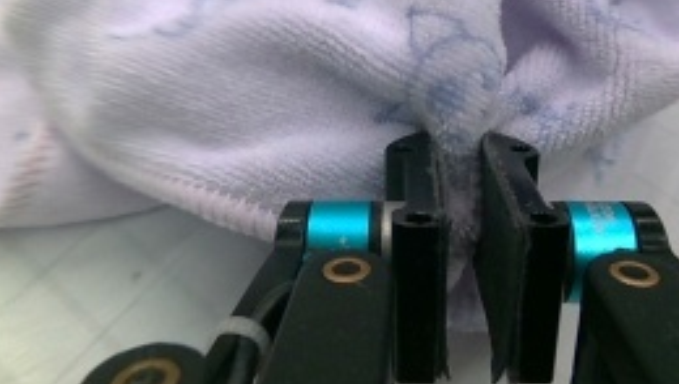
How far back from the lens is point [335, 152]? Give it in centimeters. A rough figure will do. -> It's about 11 centimeters away.
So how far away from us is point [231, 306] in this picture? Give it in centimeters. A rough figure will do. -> 15 centimeters or so.
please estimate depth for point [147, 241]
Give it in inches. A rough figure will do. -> Estimated at 6 inches.
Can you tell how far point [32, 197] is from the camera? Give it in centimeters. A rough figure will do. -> Maybe 15 centimeters.
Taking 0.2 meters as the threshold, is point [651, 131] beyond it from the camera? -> No.
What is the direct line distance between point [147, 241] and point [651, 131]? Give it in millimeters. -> Around 145 millimeters, point to point.
